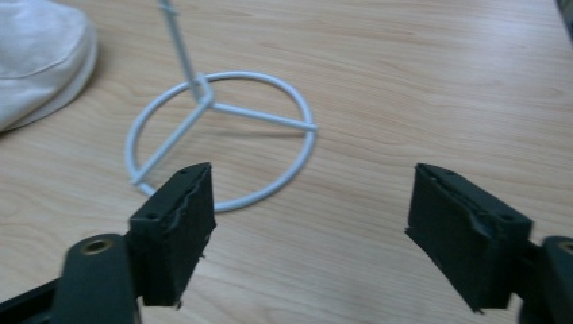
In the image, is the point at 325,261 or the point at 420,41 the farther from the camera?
the point at 420,41

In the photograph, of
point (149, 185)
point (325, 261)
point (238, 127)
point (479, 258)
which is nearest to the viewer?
point (479, 258)

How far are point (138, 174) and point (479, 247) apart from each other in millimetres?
181

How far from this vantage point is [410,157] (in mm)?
194

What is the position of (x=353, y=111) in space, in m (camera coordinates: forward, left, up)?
(0.223, -0.051, 0.038)

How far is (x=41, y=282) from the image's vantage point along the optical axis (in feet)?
0.51

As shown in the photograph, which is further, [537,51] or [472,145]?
[537,51]

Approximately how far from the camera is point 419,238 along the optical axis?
95mm

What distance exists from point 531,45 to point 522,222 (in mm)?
291

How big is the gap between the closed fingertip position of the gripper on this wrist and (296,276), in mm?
65

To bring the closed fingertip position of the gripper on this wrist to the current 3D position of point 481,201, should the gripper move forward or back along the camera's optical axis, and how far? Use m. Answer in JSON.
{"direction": "back", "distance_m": 0.040}

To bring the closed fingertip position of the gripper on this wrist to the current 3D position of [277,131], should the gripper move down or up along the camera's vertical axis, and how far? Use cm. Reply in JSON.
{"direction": "up", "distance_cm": 2.8}

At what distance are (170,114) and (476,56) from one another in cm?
26.8

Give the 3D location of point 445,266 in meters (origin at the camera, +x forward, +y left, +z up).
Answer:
(0.083, -0.045, -0.030)

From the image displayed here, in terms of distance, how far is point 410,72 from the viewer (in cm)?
25.0

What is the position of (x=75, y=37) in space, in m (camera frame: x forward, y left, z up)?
(0.248, 0.179, 0.106)

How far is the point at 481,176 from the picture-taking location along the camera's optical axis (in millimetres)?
182

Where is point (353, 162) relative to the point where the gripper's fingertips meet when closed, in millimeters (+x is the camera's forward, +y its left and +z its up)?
(82, -36, 6)

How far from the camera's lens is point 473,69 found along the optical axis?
248mm

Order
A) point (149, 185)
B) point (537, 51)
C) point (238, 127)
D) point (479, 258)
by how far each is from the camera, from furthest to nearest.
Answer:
point (537, 51)
point (238, 127)
point (149, 185)
point (479, 258)

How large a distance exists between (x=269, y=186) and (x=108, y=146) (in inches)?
5.00

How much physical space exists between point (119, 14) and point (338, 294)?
38.8 centimetres

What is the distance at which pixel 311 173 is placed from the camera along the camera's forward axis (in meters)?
0.19

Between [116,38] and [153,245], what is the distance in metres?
0.33

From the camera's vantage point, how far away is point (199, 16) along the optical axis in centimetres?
33.3

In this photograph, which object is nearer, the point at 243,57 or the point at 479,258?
the point at 479,258

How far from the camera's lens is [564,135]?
0.20 m
